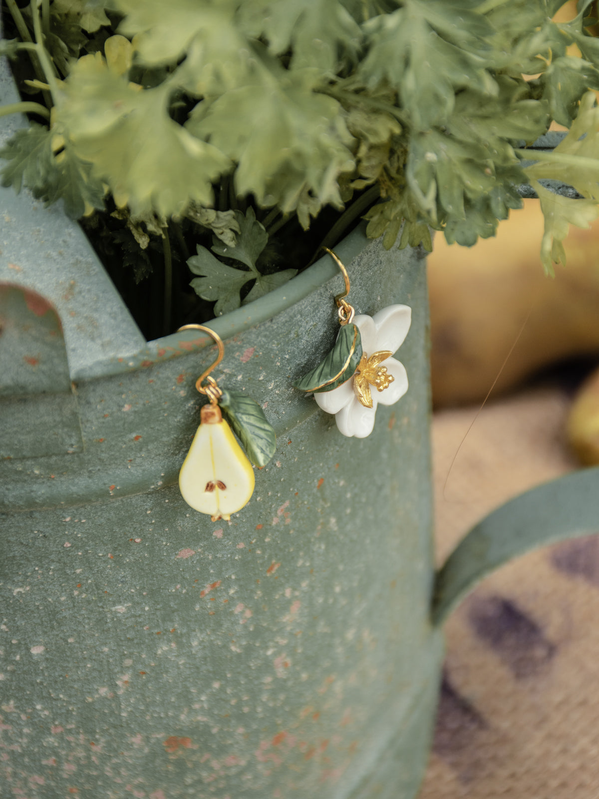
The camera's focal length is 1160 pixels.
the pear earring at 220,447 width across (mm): 17
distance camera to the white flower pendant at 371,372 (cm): 26.8
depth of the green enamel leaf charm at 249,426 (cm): 23.8
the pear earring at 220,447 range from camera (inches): 9.3
